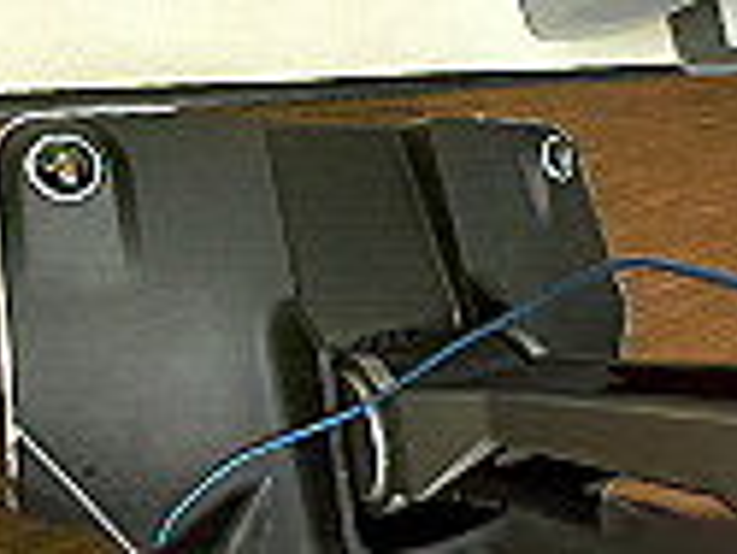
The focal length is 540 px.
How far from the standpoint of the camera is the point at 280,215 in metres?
0.489

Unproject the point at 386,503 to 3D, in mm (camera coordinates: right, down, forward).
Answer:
(12, 164, 387)

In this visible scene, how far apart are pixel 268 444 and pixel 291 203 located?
0.780 feet

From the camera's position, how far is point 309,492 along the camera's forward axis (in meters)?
0.431

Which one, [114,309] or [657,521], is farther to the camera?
[114,309]

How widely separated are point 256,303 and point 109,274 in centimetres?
12.0

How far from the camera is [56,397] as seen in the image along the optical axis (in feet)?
1.264

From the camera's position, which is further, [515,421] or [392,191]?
[392,191]

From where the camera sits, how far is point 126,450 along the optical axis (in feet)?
1.297

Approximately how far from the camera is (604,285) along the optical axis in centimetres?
65.7

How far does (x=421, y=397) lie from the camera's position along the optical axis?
1.193 feet

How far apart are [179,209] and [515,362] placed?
30.9 cm

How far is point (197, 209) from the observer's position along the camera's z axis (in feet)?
1.508

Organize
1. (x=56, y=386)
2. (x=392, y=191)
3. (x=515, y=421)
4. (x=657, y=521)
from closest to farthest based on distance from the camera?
(x=657, y=521)
(x=515, y=421)
(x=56, y=386)
(x=392, y=191)

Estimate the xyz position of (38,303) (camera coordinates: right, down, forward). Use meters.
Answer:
(-0.249, 0.020, 0.393)

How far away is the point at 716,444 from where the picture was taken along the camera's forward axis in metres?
0.208

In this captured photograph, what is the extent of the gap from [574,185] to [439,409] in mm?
438

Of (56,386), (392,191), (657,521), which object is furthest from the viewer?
(392,191)

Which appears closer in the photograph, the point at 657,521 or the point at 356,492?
the point at 657,521

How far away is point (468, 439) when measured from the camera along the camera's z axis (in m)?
0.342

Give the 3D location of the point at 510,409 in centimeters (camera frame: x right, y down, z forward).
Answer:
(8.3, 7.8, 31.7)

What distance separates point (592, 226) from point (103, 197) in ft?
1.827

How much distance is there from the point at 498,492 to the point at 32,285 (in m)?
0.363
